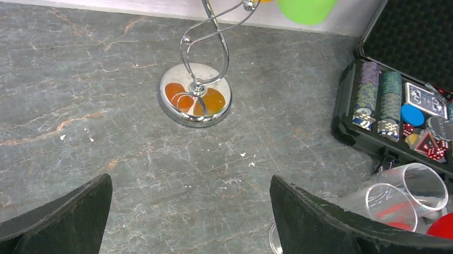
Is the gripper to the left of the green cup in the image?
yes
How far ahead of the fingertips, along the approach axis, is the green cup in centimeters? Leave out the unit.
30.1
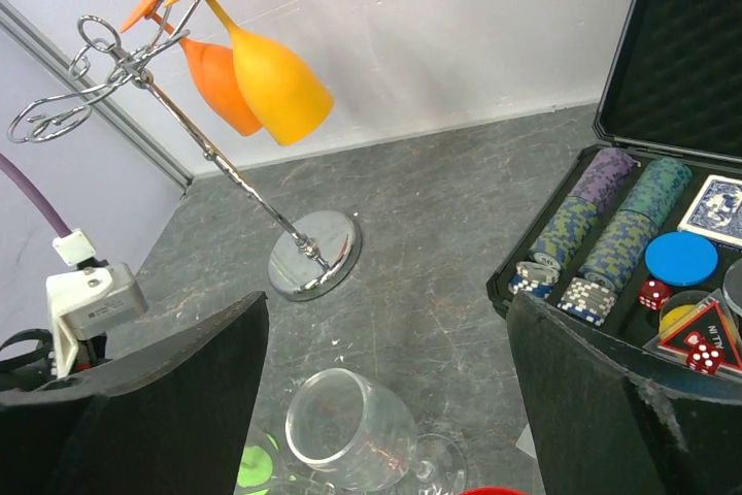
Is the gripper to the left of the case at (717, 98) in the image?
yes
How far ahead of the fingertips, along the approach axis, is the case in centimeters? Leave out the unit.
27.5
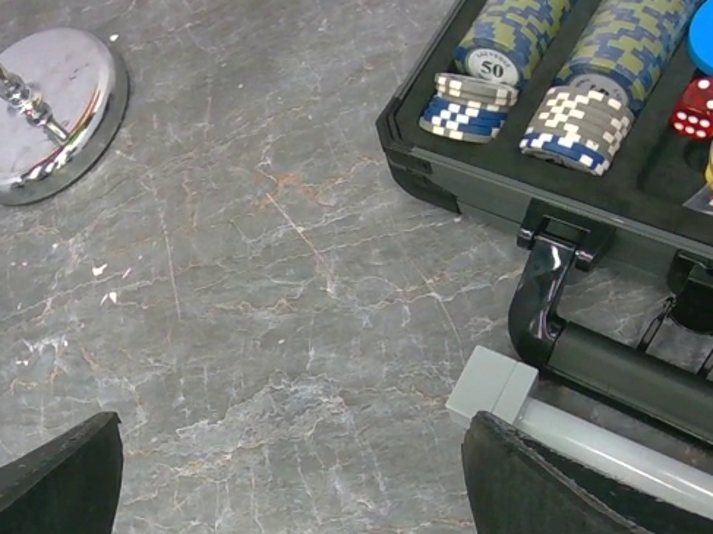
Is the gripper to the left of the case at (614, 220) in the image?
yes
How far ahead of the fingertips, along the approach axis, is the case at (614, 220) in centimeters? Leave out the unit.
12.3
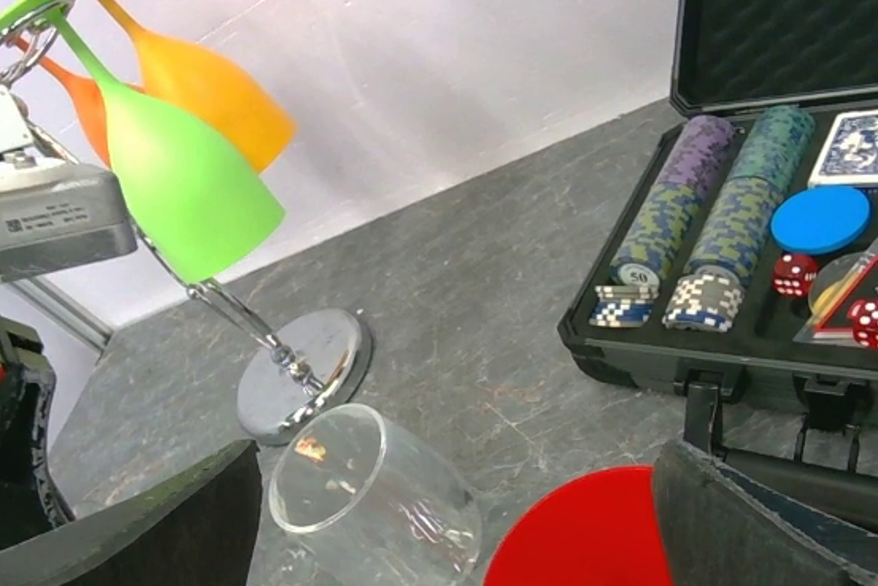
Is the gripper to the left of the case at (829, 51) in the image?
yes
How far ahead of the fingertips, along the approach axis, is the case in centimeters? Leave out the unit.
36.3
